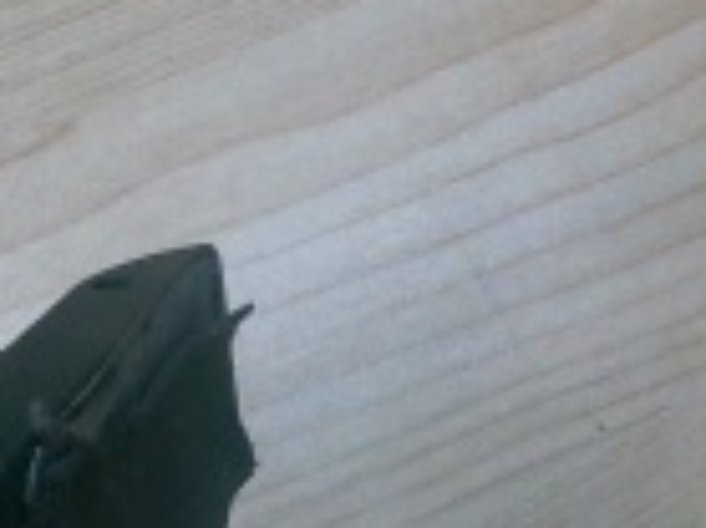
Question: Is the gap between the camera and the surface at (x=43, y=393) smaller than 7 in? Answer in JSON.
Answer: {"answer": true}

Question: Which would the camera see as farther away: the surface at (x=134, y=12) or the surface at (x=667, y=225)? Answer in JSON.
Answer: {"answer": "surface at (x=134, y=12)"}

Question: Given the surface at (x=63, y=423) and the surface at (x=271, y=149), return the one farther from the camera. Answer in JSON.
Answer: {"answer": "surface at (x=271, y=149)"}

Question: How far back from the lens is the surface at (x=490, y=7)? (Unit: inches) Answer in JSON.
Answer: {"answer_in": 7.4}

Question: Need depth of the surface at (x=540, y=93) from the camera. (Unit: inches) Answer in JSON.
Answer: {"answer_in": 7.1}

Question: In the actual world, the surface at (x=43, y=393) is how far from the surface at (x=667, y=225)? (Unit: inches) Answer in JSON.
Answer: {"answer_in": 4.4}

